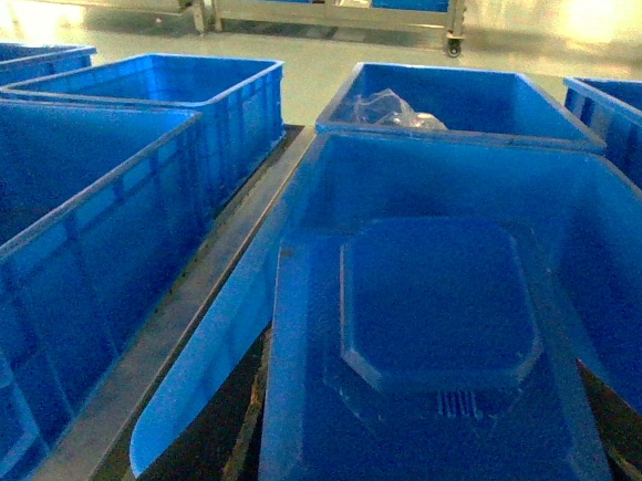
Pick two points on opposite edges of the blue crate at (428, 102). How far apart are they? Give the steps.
Actual span ≈ 34.6 cm
Edges: (335, 95), (571, 114)
Span in the image = √((571 − 335)² + (114 − 95)²) = 237 px
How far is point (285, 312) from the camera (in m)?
0.069
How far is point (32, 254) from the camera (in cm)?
29.9
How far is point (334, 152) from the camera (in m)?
0.522
